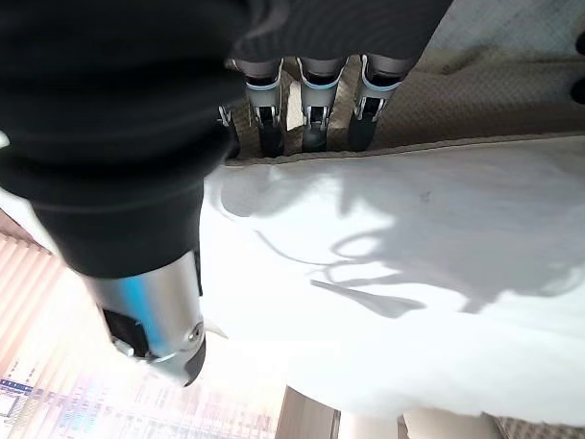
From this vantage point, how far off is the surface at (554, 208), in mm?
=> Close to 142 millimetres.
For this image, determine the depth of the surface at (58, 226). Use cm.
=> 5.5 centimetres.
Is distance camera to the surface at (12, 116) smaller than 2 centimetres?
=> no
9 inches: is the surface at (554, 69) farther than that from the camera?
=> no
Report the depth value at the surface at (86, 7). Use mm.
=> 37 millimetres.
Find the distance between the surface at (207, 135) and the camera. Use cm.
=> About 6.0 centimetres from the camera.
